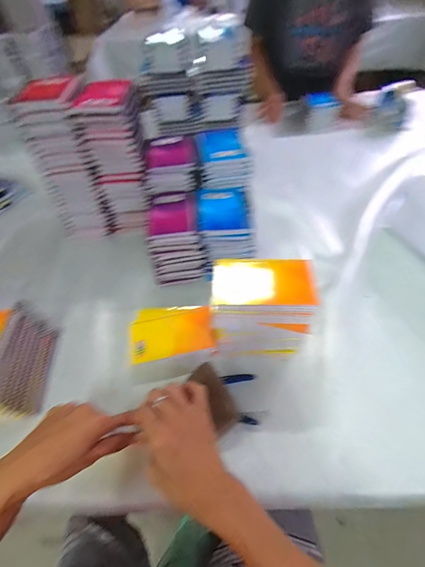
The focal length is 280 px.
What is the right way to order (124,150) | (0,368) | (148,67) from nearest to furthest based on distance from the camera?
(0,368) → (124,150) → (148,67)

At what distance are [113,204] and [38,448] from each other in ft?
1.598

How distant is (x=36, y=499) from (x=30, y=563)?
0.646ft

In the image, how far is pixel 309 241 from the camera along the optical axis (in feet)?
2.043

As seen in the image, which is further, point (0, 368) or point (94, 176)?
point (94, 176)

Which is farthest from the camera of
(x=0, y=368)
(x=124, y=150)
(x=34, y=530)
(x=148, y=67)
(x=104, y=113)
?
(x=34, y=530)

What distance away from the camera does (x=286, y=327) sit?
1.266 feet

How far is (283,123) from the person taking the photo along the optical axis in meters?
1.000

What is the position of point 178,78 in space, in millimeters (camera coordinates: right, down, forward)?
(-98, -587, 813)

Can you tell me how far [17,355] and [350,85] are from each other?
142.8 centimetres

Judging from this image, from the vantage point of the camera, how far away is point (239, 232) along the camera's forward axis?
52.7 centimetres

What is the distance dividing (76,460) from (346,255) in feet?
1.894

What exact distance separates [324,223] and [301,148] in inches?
13.77

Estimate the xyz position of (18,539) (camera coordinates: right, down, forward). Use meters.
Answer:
(-0.690, 0.910, 1.010)

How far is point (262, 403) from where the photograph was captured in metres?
0.415

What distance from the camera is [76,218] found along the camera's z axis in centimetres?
65.8

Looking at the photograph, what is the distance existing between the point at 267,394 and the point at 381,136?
37.80 inches

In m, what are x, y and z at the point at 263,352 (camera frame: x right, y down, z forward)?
(0.082, 0.110, 0.455)

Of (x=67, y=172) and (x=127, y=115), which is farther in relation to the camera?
(x=67, y=172)

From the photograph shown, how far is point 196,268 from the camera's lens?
1.826 feet

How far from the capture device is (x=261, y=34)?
40.52 inches

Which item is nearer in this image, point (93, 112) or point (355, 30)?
point (93, 112)

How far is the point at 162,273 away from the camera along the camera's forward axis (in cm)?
55.3
